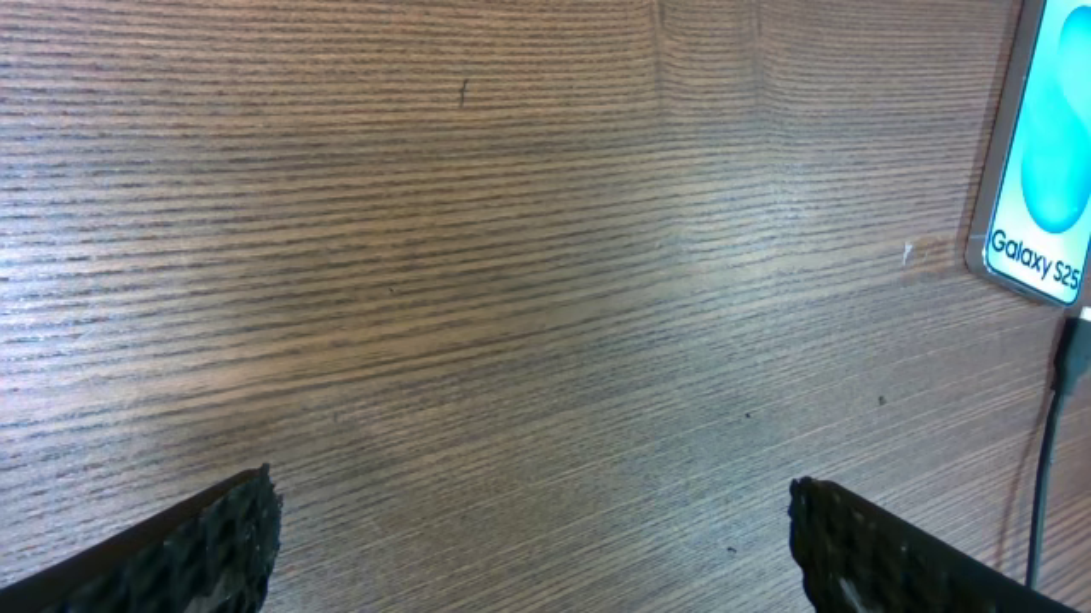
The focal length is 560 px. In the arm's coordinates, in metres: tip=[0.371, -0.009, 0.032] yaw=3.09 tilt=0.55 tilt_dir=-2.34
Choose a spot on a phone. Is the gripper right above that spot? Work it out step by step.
Phone: at (1028, 246)
Going straight down, the gripper lands at: (470, 432)
Offset right in the picture: about 0.229 m
Offset up in the picture: about 0.056 m
Picture right, in the arm's axes = (cos(yaw), sin(yaw)) = (cos(3.09), sin(3.09)) = (-0.999, 0.052)
Picture up, in the arm's axes = (-sin(yaw), cos(yaw)) = (-0.052, -0.999)
Move = offset right * picture right + offset up * picture up = 0.229 * (-0.999, 0.052) + 0.056 * (-0.052, -0.999) = (-0.232, -0.044) m
Target = tip + move = (0.371, -0.009) + (-0.232, -0.044) = (0.139, -0.053) m
Distance to move = sqrt((-0.232)^2 + (-0.044)^2) = 0.236 m
Lined up (within 0.02 m)? 0.236 >= 0.02, so no
